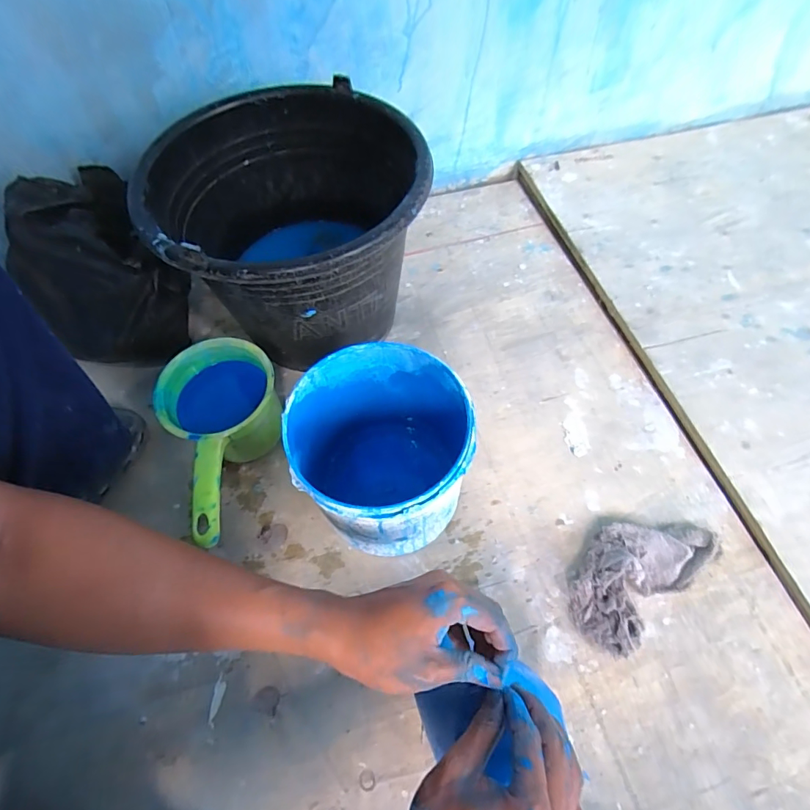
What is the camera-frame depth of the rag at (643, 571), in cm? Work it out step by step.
Opposite edges: (690, 522), (587, 641)
Real size across the line of sight ≈ 17.8 cm
Apparent size = sqrt((690 - 587)^2 + (641 - 522)^2) = 157 px
Focal length ≈ 450 px
Distance = focal length * real size / apparent size = 450 * 17.8 / 157 = 51.0 cm
